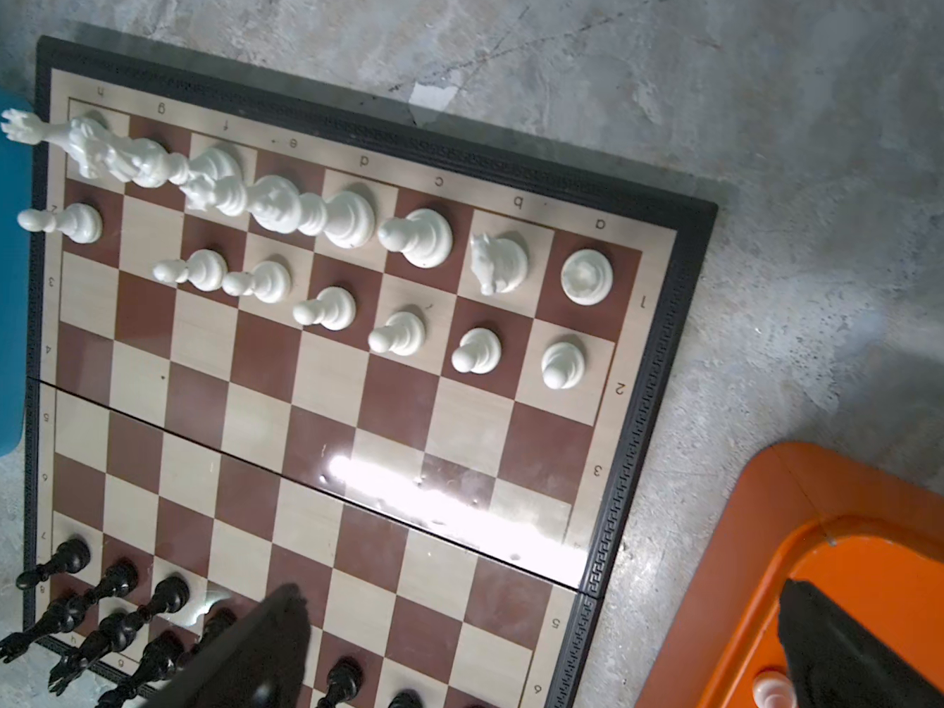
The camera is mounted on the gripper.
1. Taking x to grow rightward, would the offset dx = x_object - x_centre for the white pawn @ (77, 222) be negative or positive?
negative
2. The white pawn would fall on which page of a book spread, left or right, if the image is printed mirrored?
right
